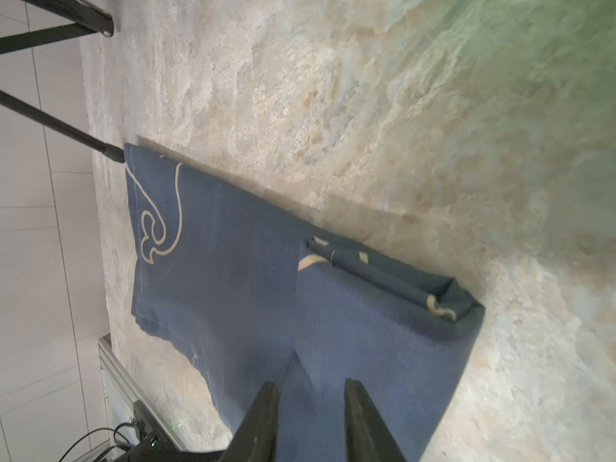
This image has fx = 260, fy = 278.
- fingertip-to-cloth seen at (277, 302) distance: 12 cm.
